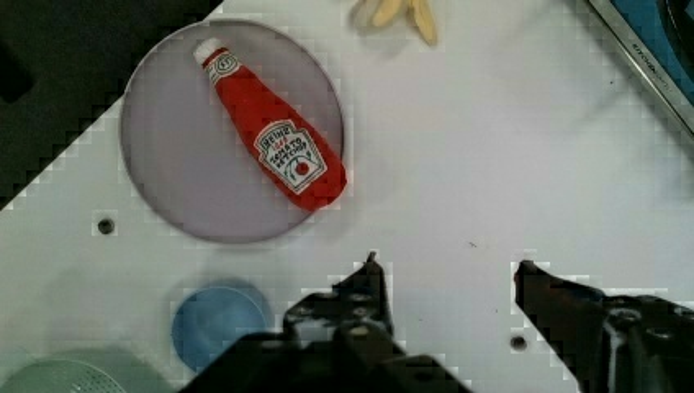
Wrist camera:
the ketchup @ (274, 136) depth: 49.6 cm
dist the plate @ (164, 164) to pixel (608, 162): 47.8 cm
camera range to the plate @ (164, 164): 52.5 cm
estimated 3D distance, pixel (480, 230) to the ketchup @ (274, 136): 24.6 cm
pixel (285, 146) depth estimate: 49.6 cm
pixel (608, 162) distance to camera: 56.0 cm
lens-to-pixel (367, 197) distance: 54.7 cm
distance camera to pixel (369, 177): 54.6 cm
